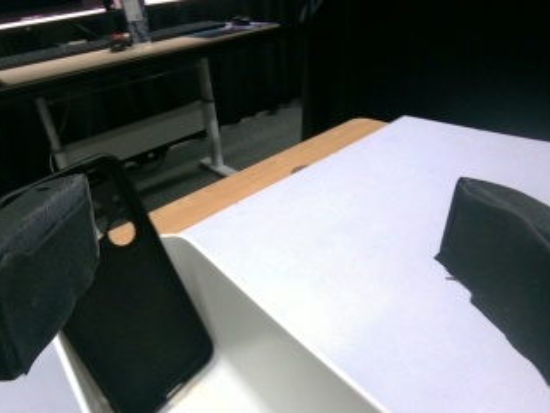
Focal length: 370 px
Prompt: How far from the camera would you say the spot at pixel x=73, y=191 is?
Response: 3.1 in

Prompt: Which has more distance from the camera: the spot at pixel x=24, y=245 or the bin near x=265, y=353?
Response: the bin near x=265, y=353

Prompt: How much distance separates the camera from the spot at pixel x=413, y=98?
Response: 55.3 in

Prompt: Is the distance from the camera to the case near x=136, y=331 smaller than the distance from the camera to the spot at pixel x=425, y=272? Write 1 for yes and 0 for no.
Response: 1

